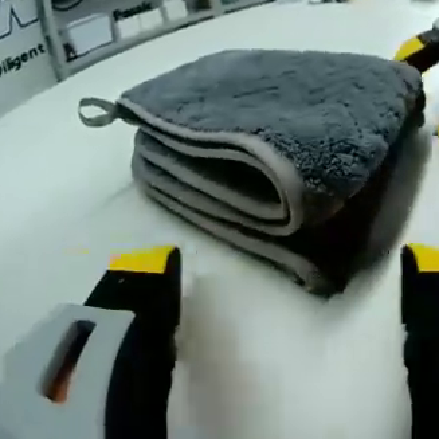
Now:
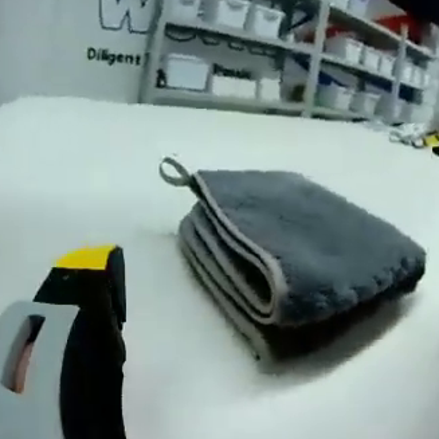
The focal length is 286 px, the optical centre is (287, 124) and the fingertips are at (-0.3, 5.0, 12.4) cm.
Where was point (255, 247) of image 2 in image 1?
[221, 136]
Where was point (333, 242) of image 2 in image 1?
[312, 91]
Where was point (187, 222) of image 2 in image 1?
[136, 159]
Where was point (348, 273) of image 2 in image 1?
[353, 116]
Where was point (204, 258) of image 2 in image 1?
[173, 189]
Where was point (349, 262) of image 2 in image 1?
[347, 104]
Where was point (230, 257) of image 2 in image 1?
[199, 169]
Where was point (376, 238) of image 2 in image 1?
[357, 70]
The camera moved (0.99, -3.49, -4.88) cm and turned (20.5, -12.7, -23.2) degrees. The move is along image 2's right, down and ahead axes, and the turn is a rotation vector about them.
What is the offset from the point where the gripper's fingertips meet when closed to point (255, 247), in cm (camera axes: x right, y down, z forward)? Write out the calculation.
Same point in image 1: (221, 136)
Lens distortion: too large to triangulate
Estimated depth ≈ 16.4 cm
Right of the camera ≈ -2.0 cm
Down from the camera ≈ 7.6 cm
Offset = (right, down, depth) - fingertips = (-2.0, 7.6, 16.4) - (-0.3, 5.0, 12.4) = (-1.7, 2.6, 4.0) cm
If I closed now, would that point be between the fingertips? no
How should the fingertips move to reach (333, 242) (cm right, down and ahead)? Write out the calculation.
Same point in image 1: (312, 91)
Lens distortion: too large to triangulate
Estimated depth ≈ 19.2 cm
Right of the camera ≈ 3.3 cm
Down from the camera ≈ 8.5 cm
Offset = (right, down, depth) - fingertips = (3.3, 8.5, 19.2) - (-0.3, 5.0, 12.4) = (3.6, 3.5, 6.8) cm
If I closed now, would that point be between the fingertips? no
